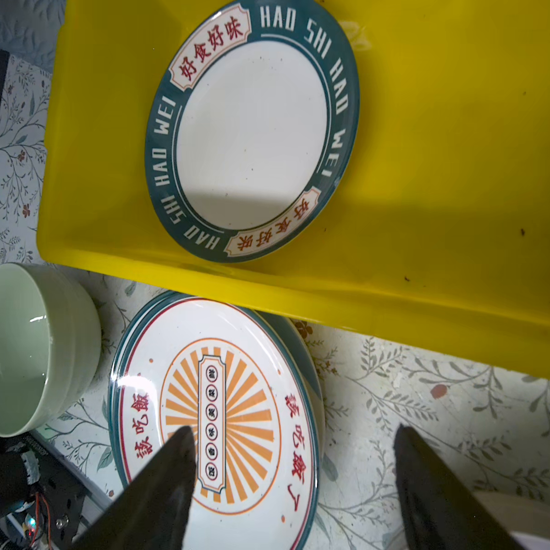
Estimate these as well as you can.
Horizontal direction for moving the bright yellow rectangular plastic bin near (531, 233) to the round orange sunburst plate near (204, 371)? (left/right)
(A) right
(B) left

(B) left

To get the round orange sunburst plate near (204, 371) onto the bright yellow rectangular plastic bin near (531, 233), is the required image direction down or up?
(A) up
(B) down

(A) up

